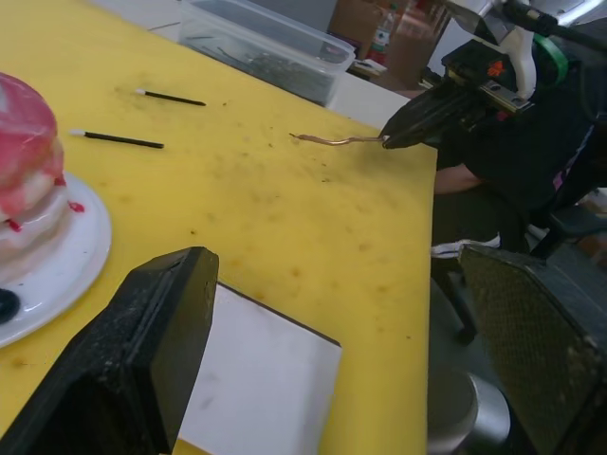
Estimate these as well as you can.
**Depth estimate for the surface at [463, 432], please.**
32.0 centimeters

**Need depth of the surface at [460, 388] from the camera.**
34.5 centimeters

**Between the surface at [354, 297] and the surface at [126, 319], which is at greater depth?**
the surface at [354, 297]

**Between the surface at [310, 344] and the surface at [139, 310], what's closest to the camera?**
the surface at [139, 310]

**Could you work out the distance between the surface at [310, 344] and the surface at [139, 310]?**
11.8 centimeters

